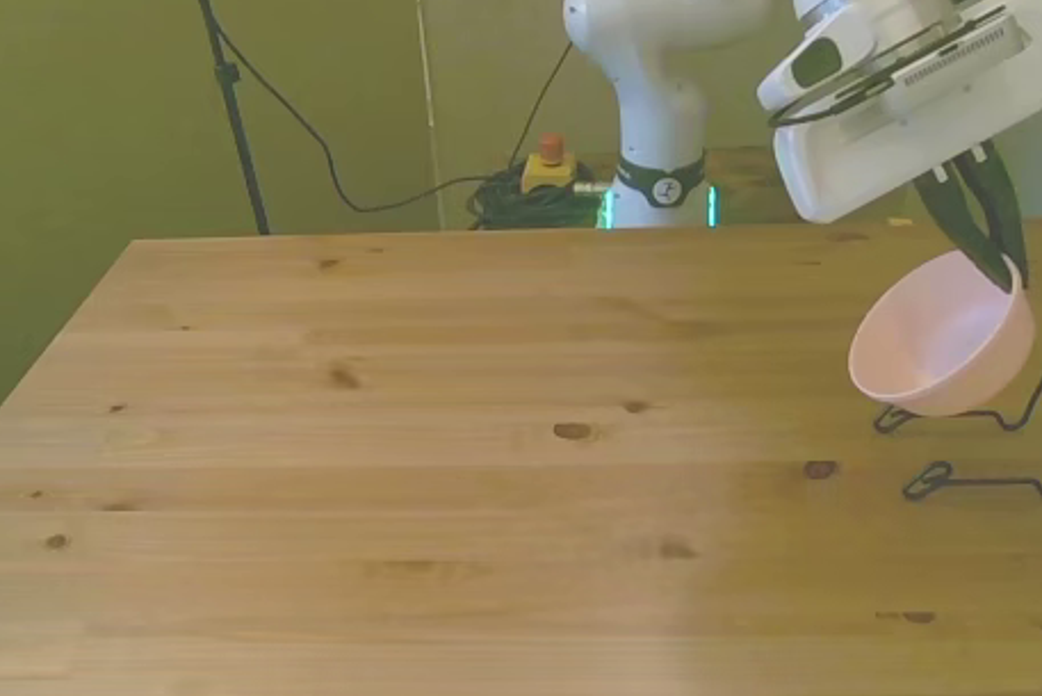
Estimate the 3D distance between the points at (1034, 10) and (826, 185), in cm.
16.4
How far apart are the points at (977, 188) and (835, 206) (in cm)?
9.1
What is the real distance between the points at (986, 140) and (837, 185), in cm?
9.8
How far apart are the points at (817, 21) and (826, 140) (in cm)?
7.4
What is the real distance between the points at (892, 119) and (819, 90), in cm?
5.2
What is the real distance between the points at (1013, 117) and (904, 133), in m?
0.068
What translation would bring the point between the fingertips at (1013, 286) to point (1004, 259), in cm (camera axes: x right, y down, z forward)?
-1.2, -1.7, -1.2
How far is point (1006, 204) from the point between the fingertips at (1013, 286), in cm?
5.6
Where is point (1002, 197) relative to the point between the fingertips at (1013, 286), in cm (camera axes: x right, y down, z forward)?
-1.5, -5.7, -1.5
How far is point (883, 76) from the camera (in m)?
0.563
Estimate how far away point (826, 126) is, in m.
0.574
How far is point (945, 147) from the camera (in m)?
0.568
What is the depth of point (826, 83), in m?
0.555
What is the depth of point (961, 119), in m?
0.566
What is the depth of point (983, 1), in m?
0.573
